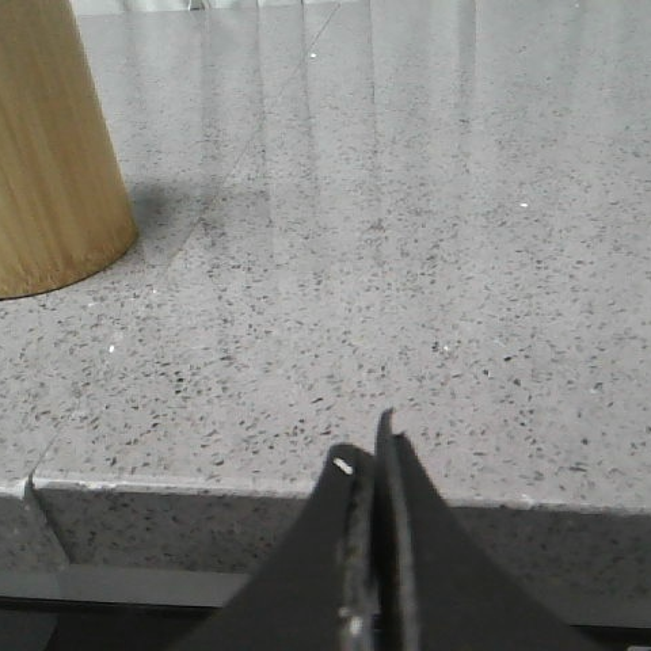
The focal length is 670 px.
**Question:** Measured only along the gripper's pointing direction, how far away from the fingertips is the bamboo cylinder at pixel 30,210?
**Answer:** Around 14.5cm.

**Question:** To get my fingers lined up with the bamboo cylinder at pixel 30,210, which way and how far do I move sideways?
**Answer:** 12.5cm to the left.

